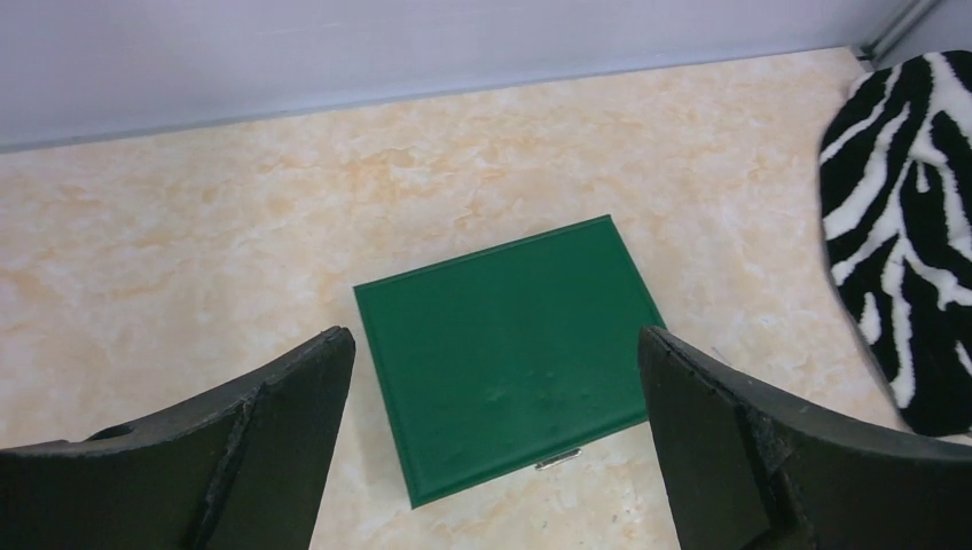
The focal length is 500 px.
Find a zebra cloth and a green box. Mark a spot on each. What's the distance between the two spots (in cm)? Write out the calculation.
Zebra cloth: pixel (895, 148), depth ≈ 56.2 cm
Green box: pixel (501, 327), depth ≈ 38.5 cm
Offset in the image plane ≈ 49.2 cm
Depth offset = 56.2 − 38.5 = 17.7 cm
Total distance = √(offset in the image plane² + depth offset²) = √(49.2² + 17.7²) = 52.3 cm
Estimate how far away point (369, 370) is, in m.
0.451
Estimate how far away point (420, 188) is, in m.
0.534
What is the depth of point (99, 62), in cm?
46.8
